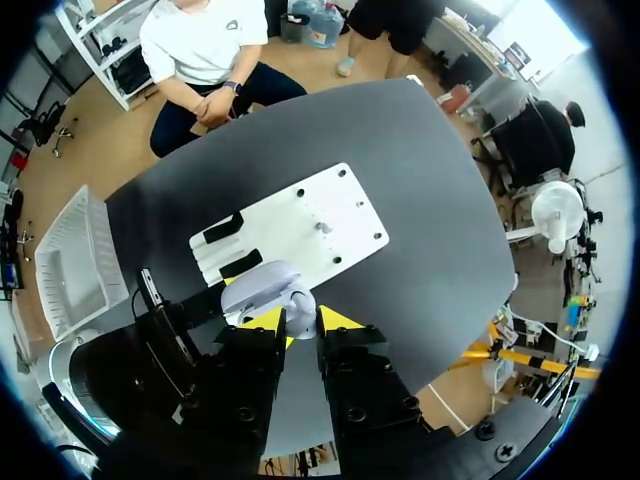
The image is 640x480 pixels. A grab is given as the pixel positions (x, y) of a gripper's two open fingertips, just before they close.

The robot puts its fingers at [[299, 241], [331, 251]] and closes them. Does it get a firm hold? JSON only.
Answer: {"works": false, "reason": "misses"}

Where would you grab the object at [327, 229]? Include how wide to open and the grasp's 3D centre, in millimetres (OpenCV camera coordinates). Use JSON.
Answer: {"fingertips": [[316, 239], [327, 219]], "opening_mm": 36, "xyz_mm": [21, -5, 326]}

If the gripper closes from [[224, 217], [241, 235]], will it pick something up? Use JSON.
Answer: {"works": true}

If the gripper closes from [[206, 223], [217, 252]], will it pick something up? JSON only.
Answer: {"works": true}

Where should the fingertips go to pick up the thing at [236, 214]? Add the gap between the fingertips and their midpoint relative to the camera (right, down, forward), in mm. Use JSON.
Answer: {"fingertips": [[220, 219], [232, 243]], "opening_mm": 43, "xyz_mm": [-125, -3, 309]}

